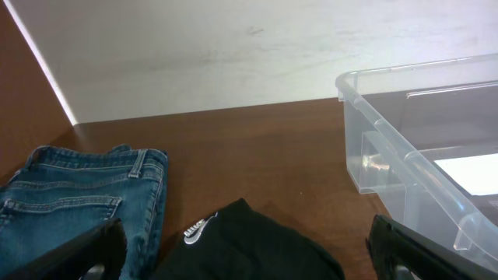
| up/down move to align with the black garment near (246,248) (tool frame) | Down: 4.7 inches. |
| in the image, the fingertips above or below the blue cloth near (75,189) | Below. |
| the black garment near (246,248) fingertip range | 5.9 inches. |
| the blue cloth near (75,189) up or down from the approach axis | Down. |
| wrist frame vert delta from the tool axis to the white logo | Down: 4.4 inches. |
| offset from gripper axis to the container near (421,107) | Right: 9.2 inches and down: 1.5 inches. |
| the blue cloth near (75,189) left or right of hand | Left. |
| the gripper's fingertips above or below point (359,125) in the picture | Below. |
